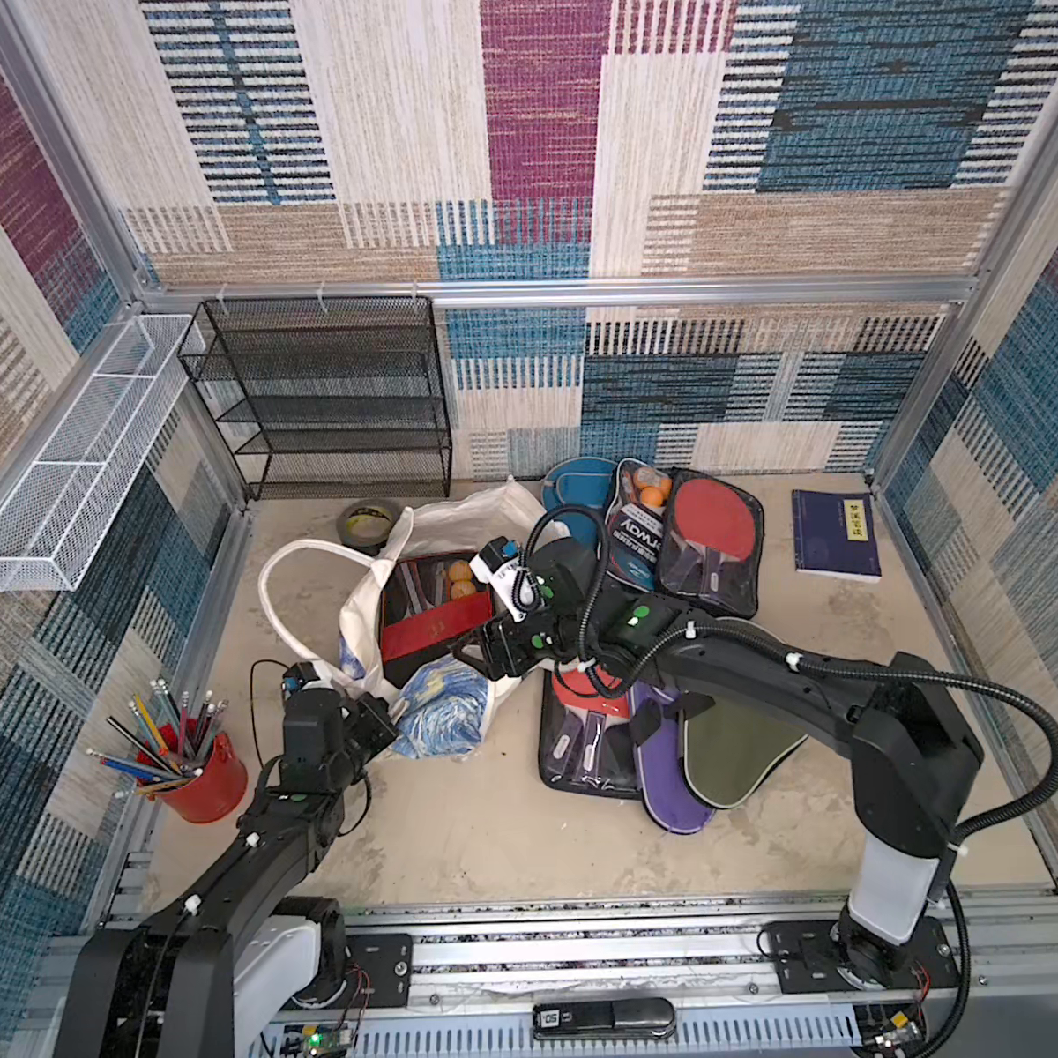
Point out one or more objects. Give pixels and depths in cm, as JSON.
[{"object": "blue ping pong paddle case", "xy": [579, 491], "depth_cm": 115.1}, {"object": "clear ping pong set case", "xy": [643, 504], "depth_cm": 112.3}, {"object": "black red paddle case", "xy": [428, 601], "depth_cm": 102.9}, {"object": "red paddle mesh case", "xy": [711, 546], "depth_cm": 107.1}, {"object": "canvas tote bag starry print", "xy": [453, 711], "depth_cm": 84.4}, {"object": "purple paddle case", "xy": [671, 804], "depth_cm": 83.3}]
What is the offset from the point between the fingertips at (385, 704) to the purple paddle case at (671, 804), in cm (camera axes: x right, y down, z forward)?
37.2, 10.8, -7.0
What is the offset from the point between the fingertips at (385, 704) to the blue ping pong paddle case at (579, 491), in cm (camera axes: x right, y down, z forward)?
27.8, -31.0, 24.8
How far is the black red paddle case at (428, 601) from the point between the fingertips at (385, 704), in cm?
18.4
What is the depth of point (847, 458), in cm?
124.0
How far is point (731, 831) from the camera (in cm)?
84.9
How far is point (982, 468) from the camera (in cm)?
99.1
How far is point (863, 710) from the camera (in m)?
0.485
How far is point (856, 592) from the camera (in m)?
1.072
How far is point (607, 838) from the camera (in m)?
0.844
